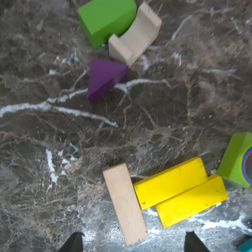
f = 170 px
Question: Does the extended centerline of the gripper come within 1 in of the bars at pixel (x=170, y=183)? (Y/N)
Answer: N

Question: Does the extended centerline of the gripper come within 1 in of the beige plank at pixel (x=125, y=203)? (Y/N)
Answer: N

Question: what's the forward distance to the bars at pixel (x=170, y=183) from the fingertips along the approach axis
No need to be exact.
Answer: 4 in

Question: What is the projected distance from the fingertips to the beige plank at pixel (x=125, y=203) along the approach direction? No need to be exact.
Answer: 3 in

